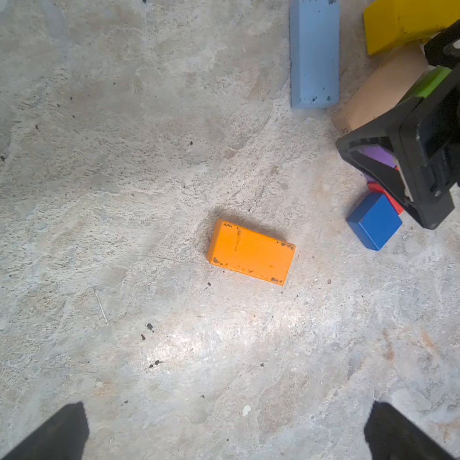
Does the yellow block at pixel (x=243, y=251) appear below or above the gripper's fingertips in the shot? above
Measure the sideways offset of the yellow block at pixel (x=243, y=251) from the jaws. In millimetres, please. right 13 mm
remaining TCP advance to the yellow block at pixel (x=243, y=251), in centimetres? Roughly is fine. about 12 cm
